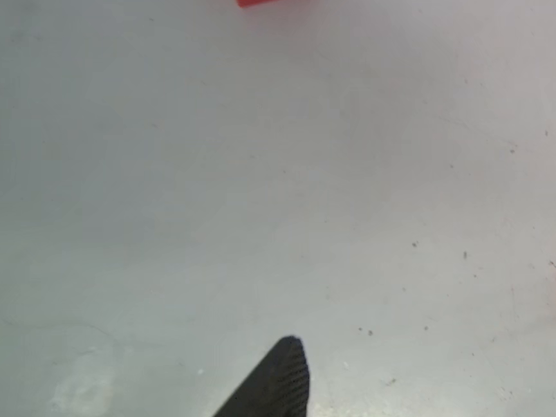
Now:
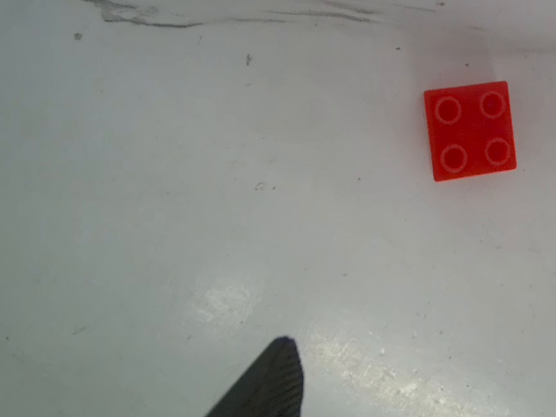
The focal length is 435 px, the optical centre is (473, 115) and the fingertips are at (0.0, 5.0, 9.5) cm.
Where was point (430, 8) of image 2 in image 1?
out of view
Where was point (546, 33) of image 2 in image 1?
out of view
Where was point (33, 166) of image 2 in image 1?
out of view
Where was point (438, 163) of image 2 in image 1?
out of view
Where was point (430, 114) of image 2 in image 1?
out of view
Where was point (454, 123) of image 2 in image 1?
out of view
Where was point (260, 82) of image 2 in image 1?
out of view
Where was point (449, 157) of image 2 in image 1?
out of view
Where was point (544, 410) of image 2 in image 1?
[413, 231]
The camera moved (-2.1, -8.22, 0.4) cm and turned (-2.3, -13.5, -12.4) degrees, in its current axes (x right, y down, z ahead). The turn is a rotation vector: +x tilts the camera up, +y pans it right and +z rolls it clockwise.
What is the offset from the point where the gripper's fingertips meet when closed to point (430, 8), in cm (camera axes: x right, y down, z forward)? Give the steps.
In image 1: out of view, so can't triangulate
Estimated depth ≈ 17.4 cm
Right of the camera ≈ -1.8 cm
Down from the camera ≈ -4.0 cm
From the fingertips = (right, down, depth) − fingertips = (-1.8, -4.0, 17.4) − (0.0, 5.0, 9.5) = (-1.8, -9.0, 7.9) cm
Would the fingertips close on that exact spot? no
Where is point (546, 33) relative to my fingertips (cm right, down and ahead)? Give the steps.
In image 1: out of view, so can't triangulate
Estimated depth ≈ 18.3 cm
Right of the camera ≈ 3.1 cm
Down from the camera ≈ -3.2 cm
From the fingertips = (right, down, depth) − fingertips = (3.1, -3.2, 18.3) − (0.0, 5.0, 9.5) = (3.1, -8.2, 8.8) cm
Would the fingertips close on that exact spot? no
